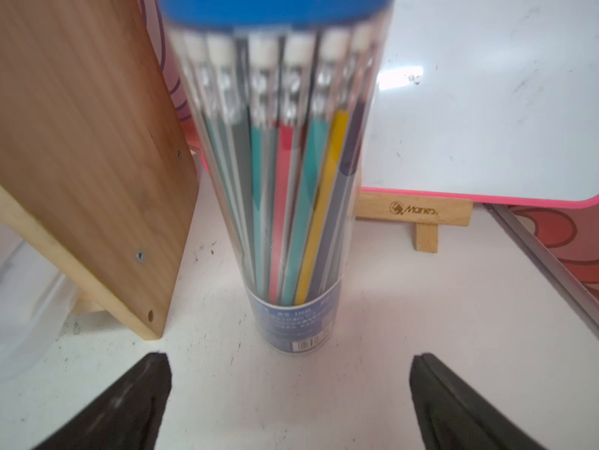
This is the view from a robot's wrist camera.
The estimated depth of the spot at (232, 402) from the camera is 6.8 inches.
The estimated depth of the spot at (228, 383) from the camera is 7.1 inches.
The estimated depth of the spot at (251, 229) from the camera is 4.1 inches.
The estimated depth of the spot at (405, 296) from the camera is 8.6 inches.
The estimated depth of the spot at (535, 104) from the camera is 7.8 inches.
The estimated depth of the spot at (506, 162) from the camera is 8.4 inches.
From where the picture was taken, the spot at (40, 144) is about 4.4 inches away.
